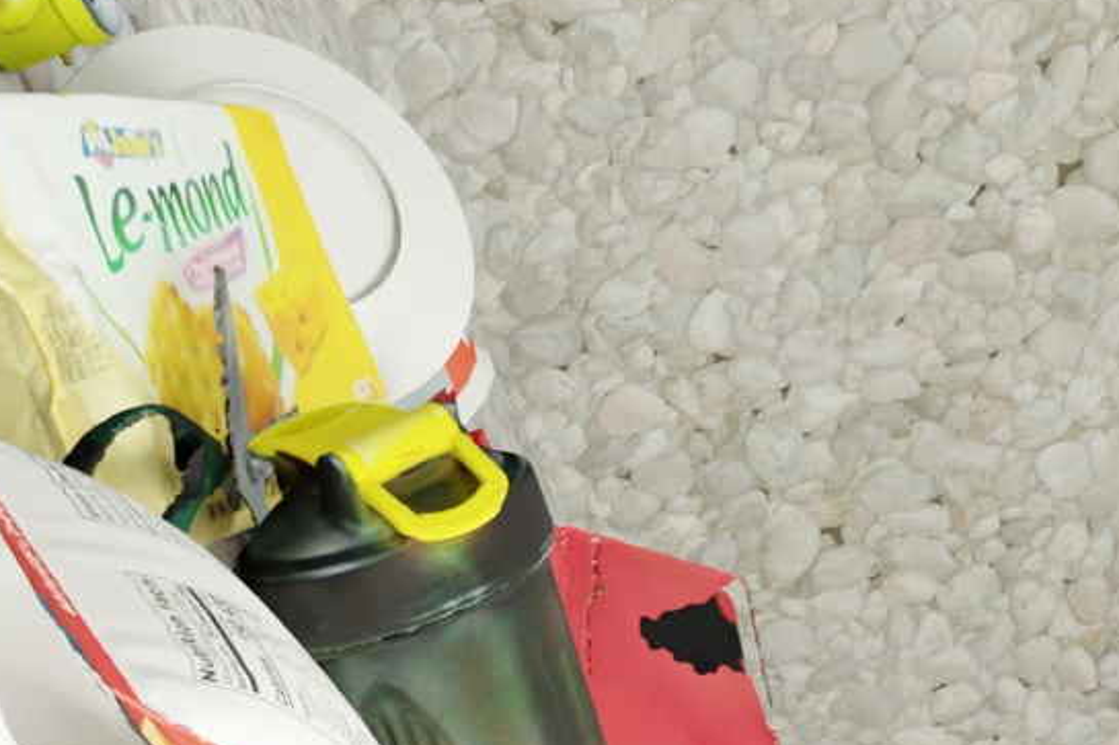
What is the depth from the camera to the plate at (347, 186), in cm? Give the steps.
Opposite edges: (104, 45), (447, 372)
Real size across the line of sight ≈ 21.1 cm
Size in pixels = √((447 - 104)² + (372 - 45)²) = 474 px
Focal length ≈ 1880 px
Distance from the camera = focal length × real size / size in pixels = 1880 × 21.1 / 474 = 83.7 cm
